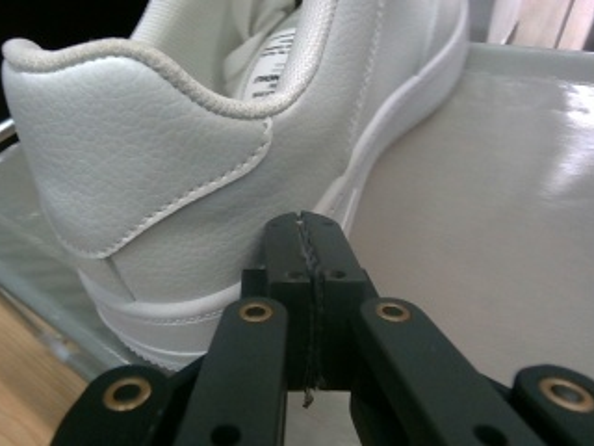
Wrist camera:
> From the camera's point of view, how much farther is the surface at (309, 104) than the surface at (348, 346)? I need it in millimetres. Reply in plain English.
That's about 37 millimetres.
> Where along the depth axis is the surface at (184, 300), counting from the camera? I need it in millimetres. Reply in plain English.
Its depth is about 121 millimetres.
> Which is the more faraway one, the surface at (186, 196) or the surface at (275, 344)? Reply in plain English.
the surface at (186, 196)
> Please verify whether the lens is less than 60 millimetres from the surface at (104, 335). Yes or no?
No
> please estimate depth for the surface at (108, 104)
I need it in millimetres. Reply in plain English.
Somewhere near 89 millimetres.
